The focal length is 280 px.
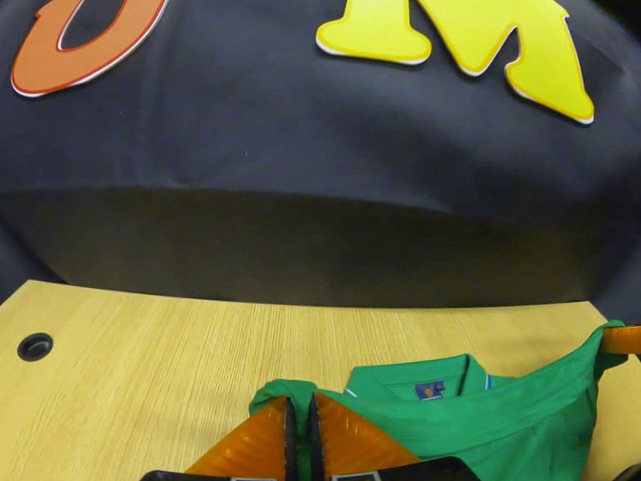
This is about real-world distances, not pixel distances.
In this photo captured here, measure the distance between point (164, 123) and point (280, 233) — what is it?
157 millimetres

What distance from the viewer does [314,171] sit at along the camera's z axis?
0.22 metres

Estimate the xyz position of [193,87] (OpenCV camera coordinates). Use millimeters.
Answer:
(-98, -142, 171)

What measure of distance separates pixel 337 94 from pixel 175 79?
0.13 metres

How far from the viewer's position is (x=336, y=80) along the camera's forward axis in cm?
18.0

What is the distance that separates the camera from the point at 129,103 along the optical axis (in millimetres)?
167

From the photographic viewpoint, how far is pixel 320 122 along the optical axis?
19.9 cm

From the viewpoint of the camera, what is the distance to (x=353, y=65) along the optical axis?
0.575 feet

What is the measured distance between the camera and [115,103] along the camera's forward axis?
0.537 feet

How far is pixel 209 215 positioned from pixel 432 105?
8.93 inches

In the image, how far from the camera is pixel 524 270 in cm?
30.9

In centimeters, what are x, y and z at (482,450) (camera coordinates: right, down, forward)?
(16.7, 22.7, 15.8)

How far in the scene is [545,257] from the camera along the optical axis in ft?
0.97

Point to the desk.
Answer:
(122, 385)

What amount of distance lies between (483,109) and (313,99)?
0.504 ft
